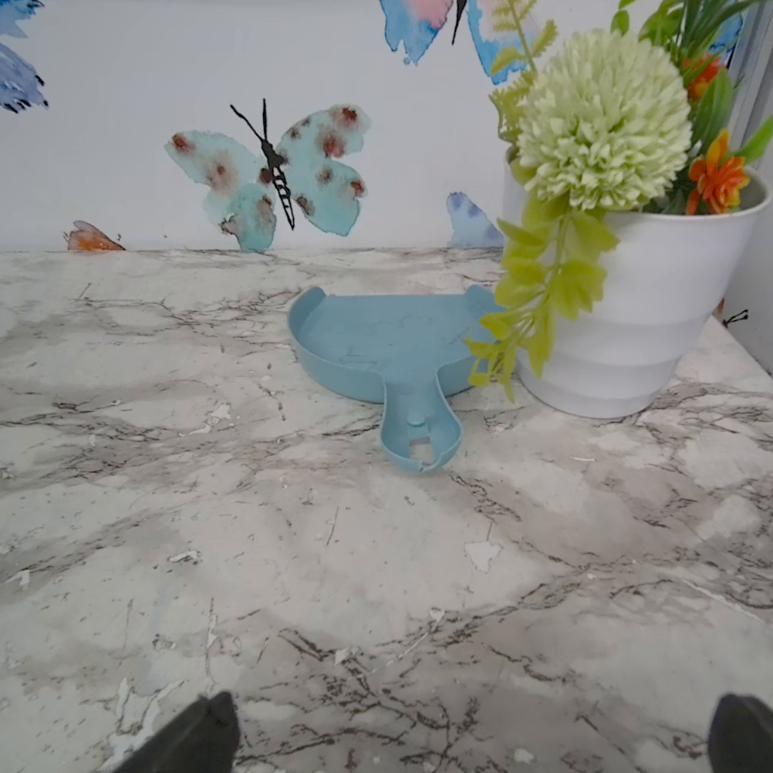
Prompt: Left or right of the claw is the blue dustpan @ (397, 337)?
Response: Pretty sure it's left.

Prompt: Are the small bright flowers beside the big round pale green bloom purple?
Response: No, the small bright flowers beside it are orange.

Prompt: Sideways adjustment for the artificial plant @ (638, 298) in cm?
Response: 7.7 cm to the right, more or less.

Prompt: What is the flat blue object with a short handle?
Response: It looks like a small dustpan.

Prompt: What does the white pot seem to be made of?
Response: It seems to be made of smooth plastic.

